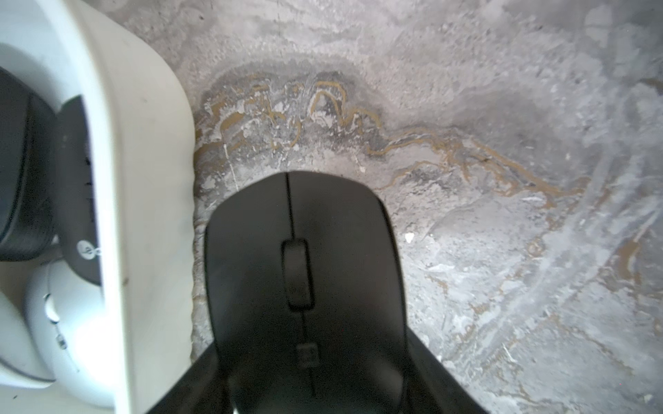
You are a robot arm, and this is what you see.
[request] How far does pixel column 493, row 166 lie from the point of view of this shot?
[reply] 0.122 metres
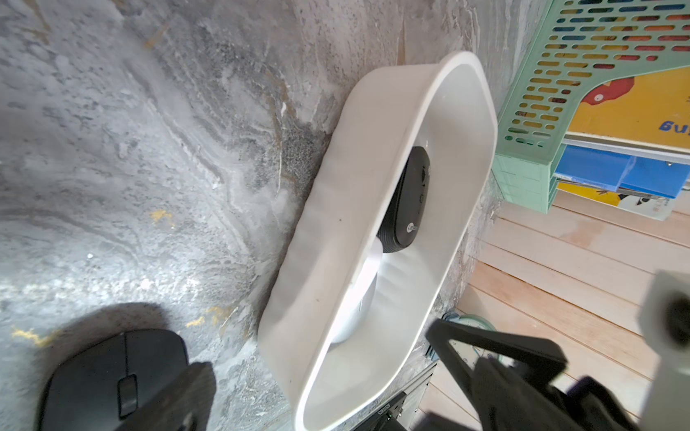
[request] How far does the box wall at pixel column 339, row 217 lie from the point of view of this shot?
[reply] 0.157 metres
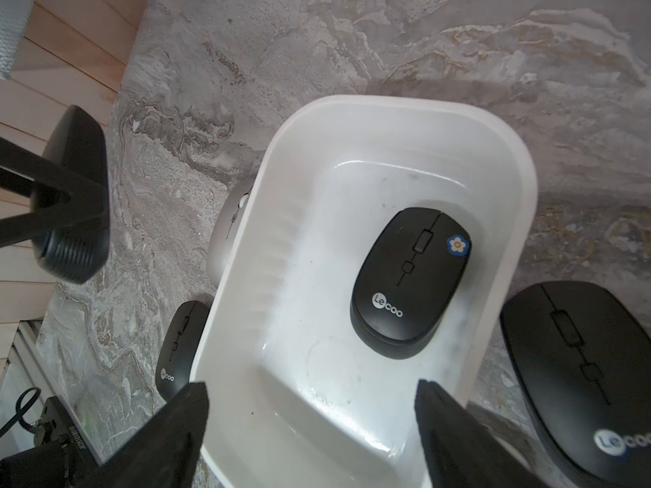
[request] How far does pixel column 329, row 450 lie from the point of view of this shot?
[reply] 0.196 metres
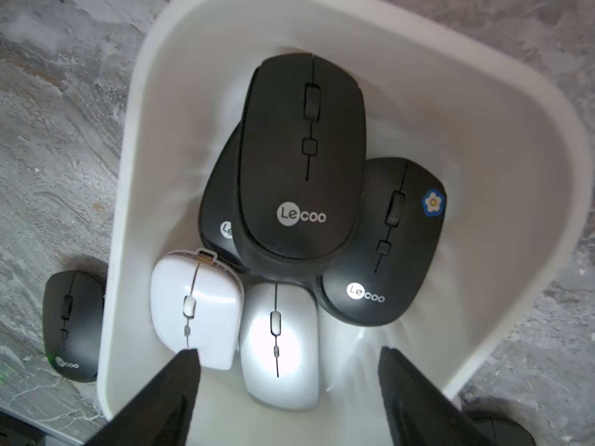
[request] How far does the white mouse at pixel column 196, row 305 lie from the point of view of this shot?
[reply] 0.137 metres
